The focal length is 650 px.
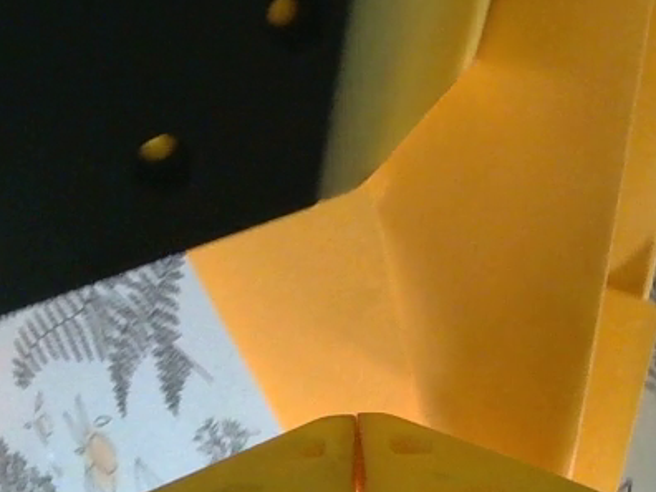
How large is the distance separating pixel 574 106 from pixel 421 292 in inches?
1.44

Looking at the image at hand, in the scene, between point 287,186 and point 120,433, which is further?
point 120,433

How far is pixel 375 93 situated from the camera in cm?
6.3

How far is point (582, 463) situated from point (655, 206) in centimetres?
3.9

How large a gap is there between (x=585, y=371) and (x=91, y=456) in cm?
13.2

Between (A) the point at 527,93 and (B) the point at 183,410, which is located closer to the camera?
(A) the point at 527,93

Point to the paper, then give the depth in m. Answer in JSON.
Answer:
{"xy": [544, 217], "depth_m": 0.088}

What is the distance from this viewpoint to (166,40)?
0.162 ft

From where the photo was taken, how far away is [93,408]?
6.58 inches

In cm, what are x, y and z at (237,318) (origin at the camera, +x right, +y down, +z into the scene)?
(-1.8, 1.4, 12.9)

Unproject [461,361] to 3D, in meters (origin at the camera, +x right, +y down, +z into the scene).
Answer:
(0.021, 0.018, 0.101)

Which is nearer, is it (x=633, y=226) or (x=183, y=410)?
(x=633, y=226)

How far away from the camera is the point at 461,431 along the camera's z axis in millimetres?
104

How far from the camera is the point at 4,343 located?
18.7 cm

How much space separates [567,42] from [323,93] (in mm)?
40

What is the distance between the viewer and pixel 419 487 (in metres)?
0.071

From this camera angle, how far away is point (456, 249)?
97 millimetres

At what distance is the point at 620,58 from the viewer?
0.078 meters
